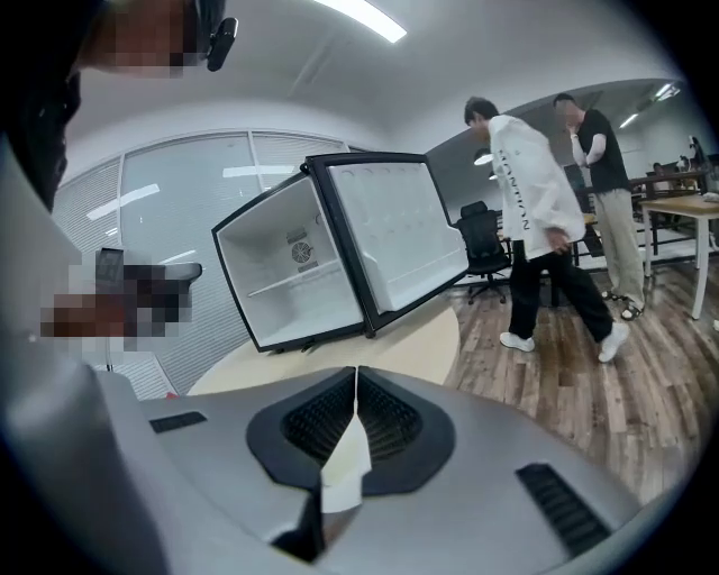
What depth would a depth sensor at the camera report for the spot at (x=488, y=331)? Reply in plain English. The distance between the lens and the spot at (x=488, y=331) is 4.1 feet.
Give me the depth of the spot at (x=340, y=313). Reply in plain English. From the viewpoint of this photo, the spot at (x=340, y=313) is 1.8 feet away.
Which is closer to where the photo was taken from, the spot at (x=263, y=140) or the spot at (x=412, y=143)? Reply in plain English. The nearer to the camera, of the spot at (x=263, y=140) and the spot at (x=412, y=143), is the spot at (x=263, y=140).
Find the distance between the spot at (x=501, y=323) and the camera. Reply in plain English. The distance from the camera to the spot at (x=501, y=323) comes out to 4.1 feet.
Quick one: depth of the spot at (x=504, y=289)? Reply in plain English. Measured from the camera, the spot at (x=504, y=289) is 5.8 feet away.
